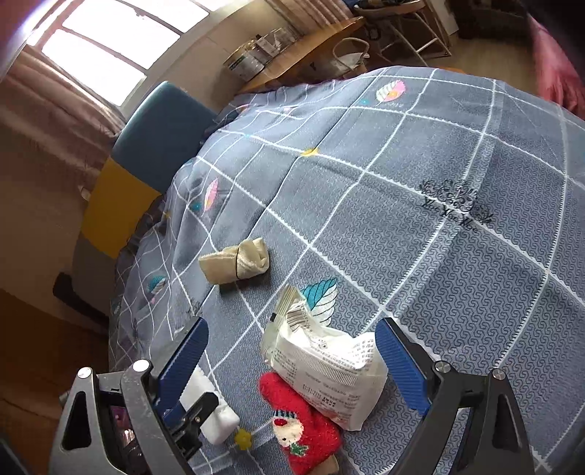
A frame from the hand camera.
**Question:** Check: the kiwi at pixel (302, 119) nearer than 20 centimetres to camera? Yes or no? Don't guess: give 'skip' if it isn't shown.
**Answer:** skip

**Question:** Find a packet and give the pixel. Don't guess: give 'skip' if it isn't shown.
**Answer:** (329, 369)

